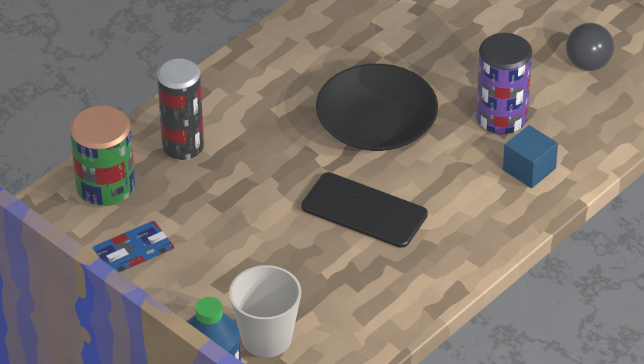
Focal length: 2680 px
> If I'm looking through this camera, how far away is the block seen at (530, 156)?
approximately 10.9 ft
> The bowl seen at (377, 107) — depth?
approximately 11.3 ft
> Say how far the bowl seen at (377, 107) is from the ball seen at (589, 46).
approximately 0.9 ft
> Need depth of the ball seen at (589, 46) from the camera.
approximately 11.3 ft
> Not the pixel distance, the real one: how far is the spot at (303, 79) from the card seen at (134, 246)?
approximately 1.2 ft
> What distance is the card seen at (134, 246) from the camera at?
approximately 10.7 ft
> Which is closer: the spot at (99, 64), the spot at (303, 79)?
the spot at (303, 79)
